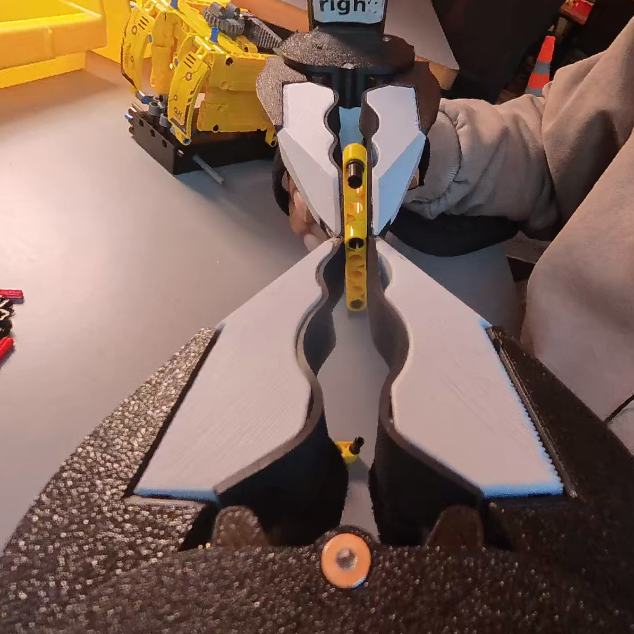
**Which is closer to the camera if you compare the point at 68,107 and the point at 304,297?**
The point at 304,297.

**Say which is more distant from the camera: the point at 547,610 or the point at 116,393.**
The point at 116,393.

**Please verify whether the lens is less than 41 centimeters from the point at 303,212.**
Yes.

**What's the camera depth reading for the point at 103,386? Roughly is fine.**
About 22 centimeters.

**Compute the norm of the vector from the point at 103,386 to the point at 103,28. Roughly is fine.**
About 36 centimeters.

